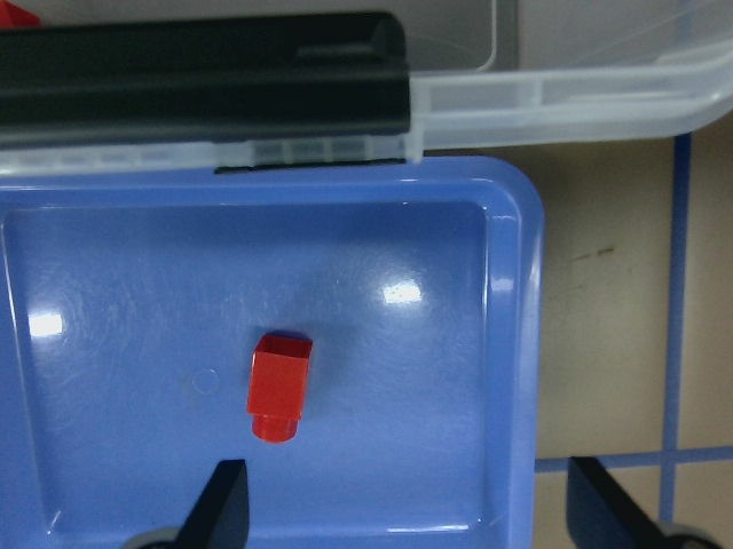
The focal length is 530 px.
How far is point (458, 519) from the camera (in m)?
0.348
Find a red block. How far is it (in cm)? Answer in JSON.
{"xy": [278, 380], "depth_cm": 29.8}
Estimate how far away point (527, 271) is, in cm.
29.9
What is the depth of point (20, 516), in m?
0.330
